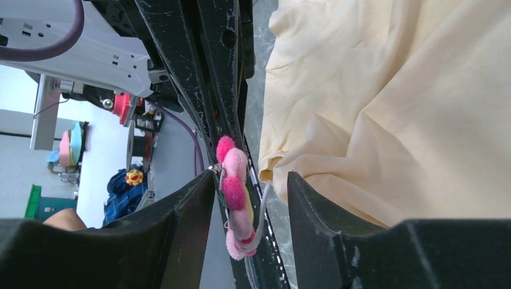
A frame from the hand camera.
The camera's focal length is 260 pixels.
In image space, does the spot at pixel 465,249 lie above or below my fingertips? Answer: The spot at pixel 465,249 appears below the fingertips in the camera image.
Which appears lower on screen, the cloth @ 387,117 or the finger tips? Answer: The finger tips are lower in the camera image.
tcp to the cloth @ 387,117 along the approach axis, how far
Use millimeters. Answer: About 97 mm along the axis.
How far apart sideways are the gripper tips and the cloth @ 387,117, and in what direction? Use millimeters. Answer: Roughly 127 mm right for the cloth @ 387,117.
